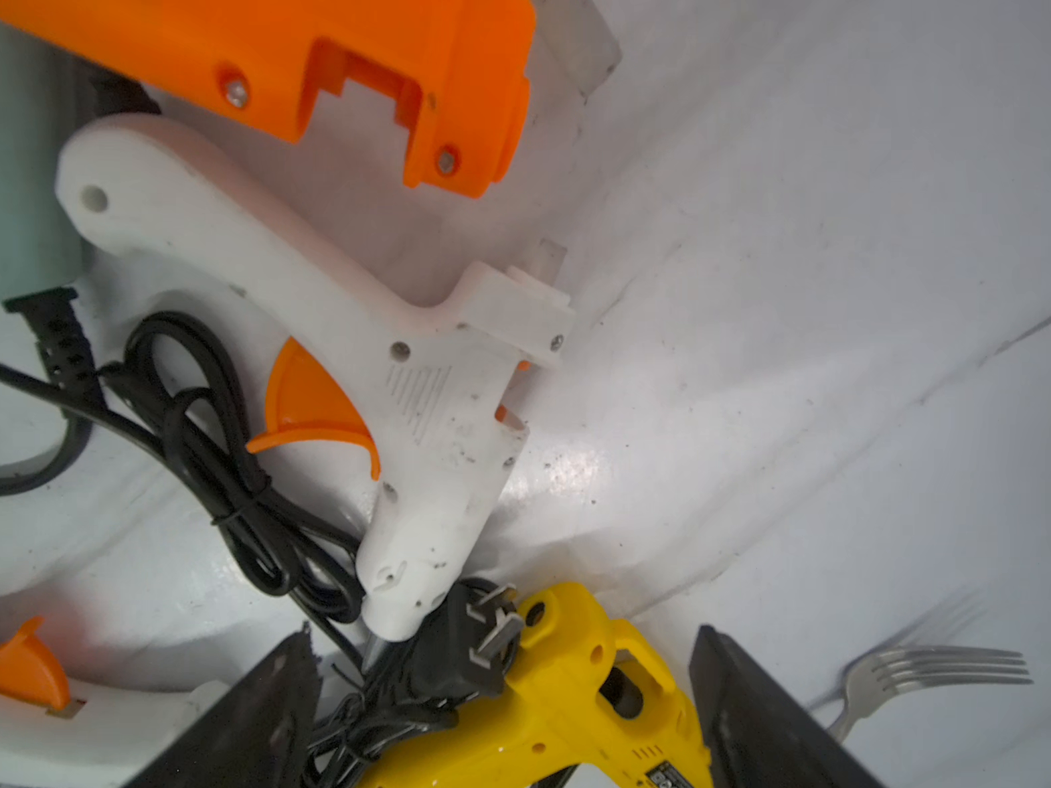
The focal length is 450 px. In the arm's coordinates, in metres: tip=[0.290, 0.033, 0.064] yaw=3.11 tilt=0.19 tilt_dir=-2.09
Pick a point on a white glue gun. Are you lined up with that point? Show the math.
White glue gun: pixel (399, 377)
Spot straight below the gripper: (499, 519)
Gap right in the image ≈ -0.026 m
Gap up in the image ≈ 0.049 m
Image right, in the arm's axes = (cos(yaw), sin(yaw)) = (cos(3.11), sin(3.11)) = (-1.000, 0.032)
Image up, in the arm's axes = (-sin(yaw), cos(yaw)) = (-0.032, -1.000)
Move = gap right × image right + gap up × image up = -0.026 × (-1.000, 0.032) + 0.049 × (-0.032, -1.000) = (0.024, -0.050) m
Target = tip + move = (0.290, 0.033) + (0.024, -0.050) = (0.314, -0.017) m
Distance to move = √(0.024² + (-0.050)²) = 0.055 m
Lined up (within 0.02 m)? 0.055 ≥ 0.02, so no
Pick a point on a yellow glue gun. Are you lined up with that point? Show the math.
Yellow glue gun: pixel (591, 704)
Spot straight below the gripper: (499, 519)
Gap right in the image ≈ 0.026 m
Gap up in the image ≈ -0.046 m
Image right, in the arm's axes = (cos(yaw), sin(yaw)) = (cos(3.11), sin(3.11)) = (-1.000, 0.032)
Image up, in the arm's axes = (-sin(yaw), cos(yaw)) = (-0.032, -1.000)
Move = gap right × image right + gap up × image up = 0.026 × (-1.000, 0.032) + (-0.046) × (-0.032, -1.000) = (-0.025, 0.047) m
Target = tip + move = (0.290, 0.033) + (-0.025, 0.047) = (0.265, 0.080) m
Distance to move = √((-0.025)² + 0.047²) = 0.053 m
Lined up (within 0.02 m)? 0.053 ≥ 0.02, so no
